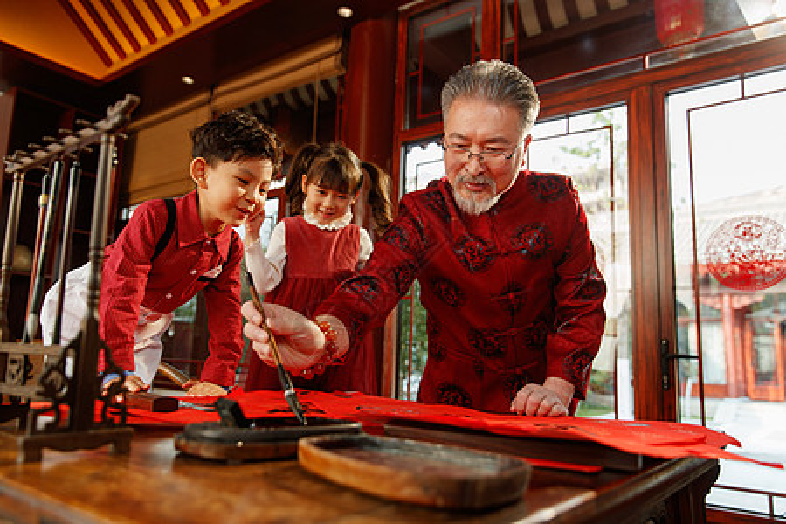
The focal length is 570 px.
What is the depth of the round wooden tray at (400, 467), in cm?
49.9
